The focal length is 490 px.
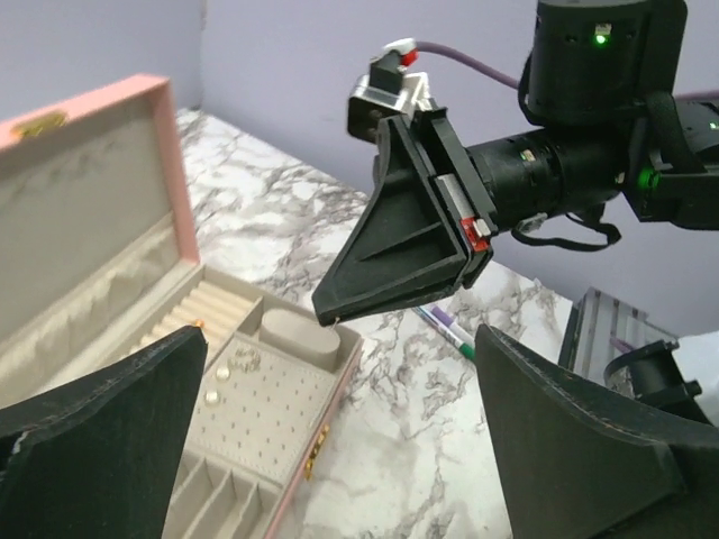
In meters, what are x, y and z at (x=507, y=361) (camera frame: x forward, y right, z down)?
(0.119, 0.036, 0.023)

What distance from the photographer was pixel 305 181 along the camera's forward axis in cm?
77.7

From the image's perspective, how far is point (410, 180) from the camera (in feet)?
0.902

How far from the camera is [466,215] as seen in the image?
0.838ft

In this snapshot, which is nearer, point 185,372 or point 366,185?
point 185,372

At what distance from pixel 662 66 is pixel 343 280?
0.191 meters

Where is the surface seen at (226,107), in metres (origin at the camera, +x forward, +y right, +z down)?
(0.886, -0.242, -0.295)

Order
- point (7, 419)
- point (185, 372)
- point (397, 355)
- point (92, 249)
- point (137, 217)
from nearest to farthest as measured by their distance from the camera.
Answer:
1. point (7, 419)
2. point (185, 372)
3. point (92, 249)
4. point (137, 217)
5. point (397, 355)

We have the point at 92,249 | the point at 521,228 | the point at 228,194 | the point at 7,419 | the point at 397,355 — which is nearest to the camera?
the point at 7,419

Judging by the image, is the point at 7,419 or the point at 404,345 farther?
the point at 404,345

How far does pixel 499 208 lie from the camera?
0.904 ft

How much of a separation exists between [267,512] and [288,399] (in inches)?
3.22

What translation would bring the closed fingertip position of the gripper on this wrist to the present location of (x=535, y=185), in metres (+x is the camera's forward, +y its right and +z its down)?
(0.123, 0.105, -0.067)

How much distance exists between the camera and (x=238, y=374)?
0.387 metres

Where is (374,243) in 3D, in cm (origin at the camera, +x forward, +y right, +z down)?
(26.6, 0.8, -1.4)

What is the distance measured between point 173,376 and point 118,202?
291mm

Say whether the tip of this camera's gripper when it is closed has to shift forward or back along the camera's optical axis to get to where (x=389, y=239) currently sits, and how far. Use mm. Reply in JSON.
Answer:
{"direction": "forward", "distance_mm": 118}

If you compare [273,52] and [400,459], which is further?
[273,52]

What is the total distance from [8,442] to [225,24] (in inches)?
34.27

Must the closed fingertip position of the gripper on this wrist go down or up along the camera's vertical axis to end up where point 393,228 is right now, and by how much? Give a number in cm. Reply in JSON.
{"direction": "up", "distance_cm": 4.3}

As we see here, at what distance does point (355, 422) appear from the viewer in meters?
0.469

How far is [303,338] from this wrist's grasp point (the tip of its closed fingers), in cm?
27.6

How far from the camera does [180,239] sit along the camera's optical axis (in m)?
0.448

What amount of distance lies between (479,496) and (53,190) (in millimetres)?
422

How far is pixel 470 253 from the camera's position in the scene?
24.8 centimetres

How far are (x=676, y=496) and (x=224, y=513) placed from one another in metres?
0.331

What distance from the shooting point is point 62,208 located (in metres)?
0.320
